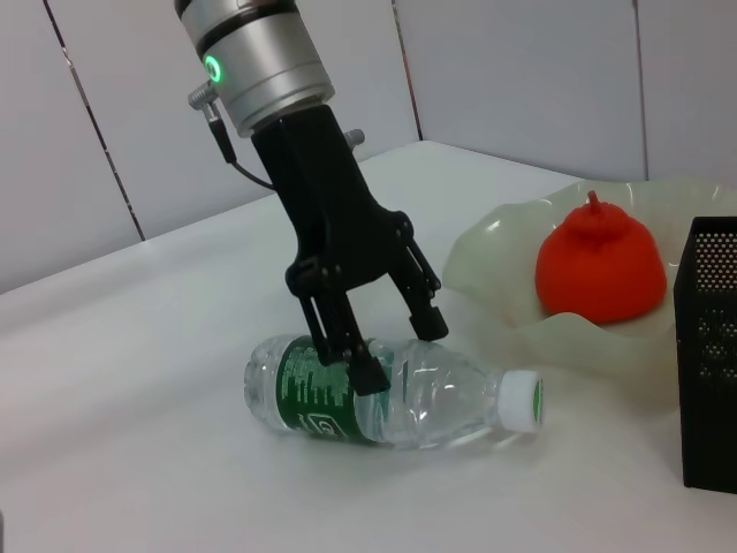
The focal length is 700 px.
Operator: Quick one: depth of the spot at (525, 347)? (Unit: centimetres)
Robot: From the lens, the spot at (525, 347) is about 47.9 cm away.
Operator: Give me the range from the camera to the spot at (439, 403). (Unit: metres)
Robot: In this image, the depth of the spot at (439, 403) is roughly 0.385 m.
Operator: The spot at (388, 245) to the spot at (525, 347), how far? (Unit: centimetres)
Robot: A straight line from the spot at (388, 245) to the spot at (525, 347) would be 16.6 cm long.
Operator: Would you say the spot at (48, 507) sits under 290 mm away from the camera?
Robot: no
